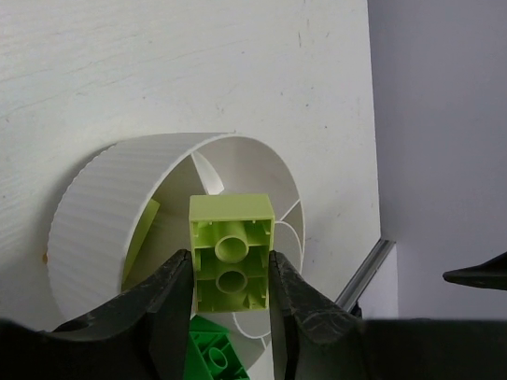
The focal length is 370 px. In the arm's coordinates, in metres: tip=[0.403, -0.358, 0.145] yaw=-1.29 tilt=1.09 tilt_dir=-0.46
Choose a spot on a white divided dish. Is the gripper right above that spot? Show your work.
White divided dish: at (162, 155)
Spot straight below the gripper: (230, 260)
Gap right in the picture ~ 0.003 m
Gap up in the picture ~ 0.043 m
Picture right, in the arm's axes = (cos(yaw), sin(yaw)) = (cos(-1.29), sin(-1.29)) = (0.277, -0.961)
Picture up, in the arm's axes = (-sin(yaw), cos(yaw)) = (0.961, 0.277)
Move = gap right * picture right + gap up * picture up = 0.003 * (0.277, -0.961) + 0.043 * (0.961, 0.277) = (0.042, 0.009) m
Target = tip + move = (0.403, -0.358) + (0.042, 0.009) = (0.445, -0.349) m
Length of the move = sqrt(0.042**2 + 0.009**2) = 0.043 m
Lined up (within 0.02 m)? 0.043 >= 0.02, so no
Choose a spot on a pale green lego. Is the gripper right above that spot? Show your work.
Pale green lego: at (231, 225)
Spot straight below the gripper: (230, 260)
Gap right in the picture ~ -0.006 m
Gap up in the picture ~ 0.016 m
Picture right, in the arm's axes = (cos(yaw), sin(yaw)) = (cos(-1.29), sin(-1.29)) = (0.277, -0.961)
Picture up, in the arm's axes = (-sin(yaw), cos(yaw)) = (0.961, 0.277)
Move = gap right * picture right + gap up * picture up = -0.006 * (0.277, -0.961) + 0.016 * (0.961, 0.277) = (0.014, 0.010) m
Target = tip + move = (0.403, -0.358) + (0.014, 0.010) = (0.417, -0.348) m
Length of the move = sqrt(0.014**2 + 0.010**2) = 0.017 m
Lined up (within 0.02 m)? 0.017 < 0.02, so yes
